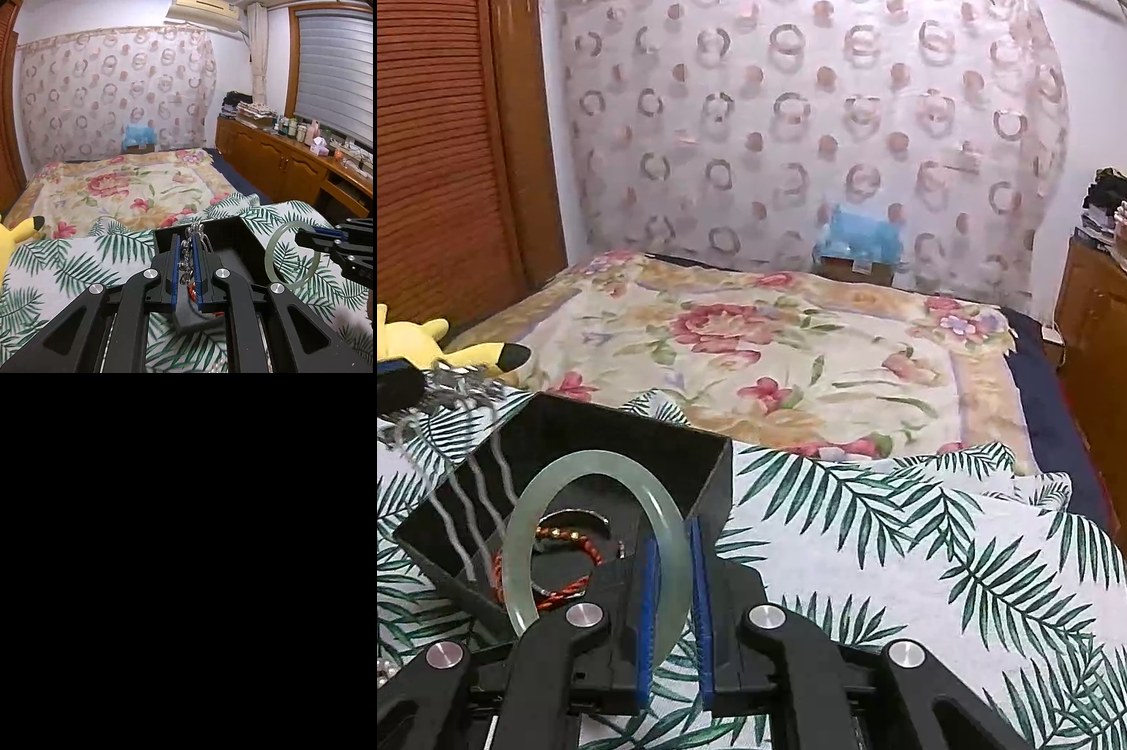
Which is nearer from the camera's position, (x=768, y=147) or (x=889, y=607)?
(x=889, y=607)

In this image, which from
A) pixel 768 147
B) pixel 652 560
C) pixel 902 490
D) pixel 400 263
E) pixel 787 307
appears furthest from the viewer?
pixel 768 147

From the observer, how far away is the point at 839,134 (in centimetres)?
170.9

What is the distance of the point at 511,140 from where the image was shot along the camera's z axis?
109.3 cm

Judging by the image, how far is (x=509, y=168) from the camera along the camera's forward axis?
111.9cm

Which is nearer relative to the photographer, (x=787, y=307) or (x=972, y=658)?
(x=972, y=658)

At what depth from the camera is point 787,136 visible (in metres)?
1.759

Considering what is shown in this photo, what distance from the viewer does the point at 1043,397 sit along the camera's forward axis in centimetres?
89.9

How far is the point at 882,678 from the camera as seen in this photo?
0.204 ft

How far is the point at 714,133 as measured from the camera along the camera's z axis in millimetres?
1811

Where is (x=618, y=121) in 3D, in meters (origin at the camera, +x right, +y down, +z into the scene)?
(-0.579, -1.233, 1.850)

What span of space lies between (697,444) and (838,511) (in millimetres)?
95

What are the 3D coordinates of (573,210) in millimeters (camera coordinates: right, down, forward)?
(-912, -896, 2152)

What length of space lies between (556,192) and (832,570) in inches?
93.56

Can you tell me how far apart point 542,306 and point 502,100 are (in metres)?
0.674

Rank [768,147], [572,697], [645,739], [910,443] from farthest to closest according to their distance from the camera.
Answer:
[768,147], [910,443], [645,739], [572,697]

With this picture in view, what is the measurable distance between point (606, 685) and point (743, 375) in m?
0.859

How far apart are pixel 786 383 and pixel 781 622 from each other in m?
0.827

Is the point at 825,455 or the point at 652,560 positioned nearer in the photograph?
the point at 652,560

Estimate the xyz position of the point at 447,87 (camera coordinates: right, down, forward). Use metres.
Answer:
(-0.746, -0.804, 0.807)

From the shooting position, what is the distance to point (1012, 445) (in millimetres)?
750

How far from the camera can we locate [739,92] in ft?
5.545

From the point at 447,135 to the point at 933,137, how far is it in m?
1.746
